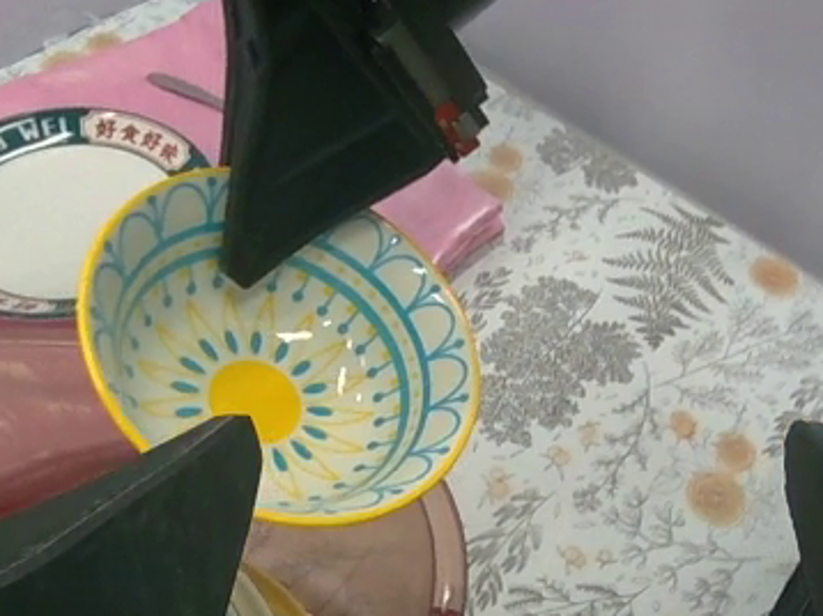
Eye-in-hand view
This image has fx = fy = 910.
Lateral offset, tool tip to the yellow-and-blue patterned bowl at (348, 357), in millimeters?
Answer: 61 mm left
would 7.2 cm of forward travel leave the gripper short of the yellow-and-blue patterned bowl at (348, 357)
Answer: Yes
